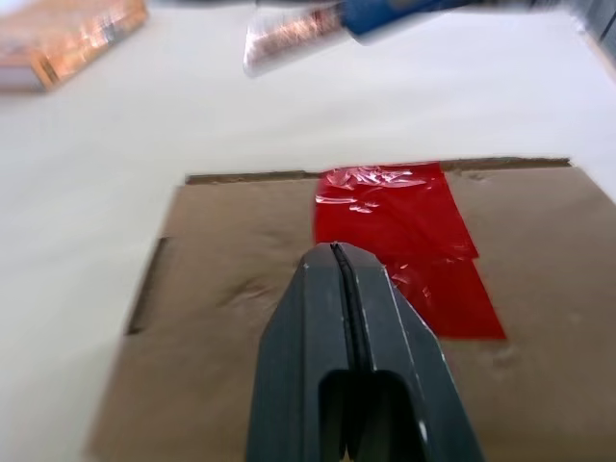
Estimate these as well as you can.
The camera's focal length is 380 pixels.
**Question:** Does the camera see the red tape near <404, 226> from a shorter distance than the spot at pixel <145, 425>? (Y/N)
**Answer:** N

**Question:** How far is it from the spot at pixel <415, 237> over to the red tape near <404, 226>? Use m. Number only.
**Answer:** 0.005

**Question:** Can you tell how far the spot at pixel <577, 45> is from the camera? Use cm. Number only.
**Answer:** 40.0

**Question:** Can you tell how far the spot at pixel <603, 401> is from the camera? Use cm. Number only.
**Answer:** 8.2

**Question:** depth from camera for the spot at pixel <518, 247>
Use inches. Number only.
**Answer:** 4.5

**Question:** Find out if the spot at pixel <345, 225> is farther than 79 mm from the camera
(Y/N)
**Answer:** Y

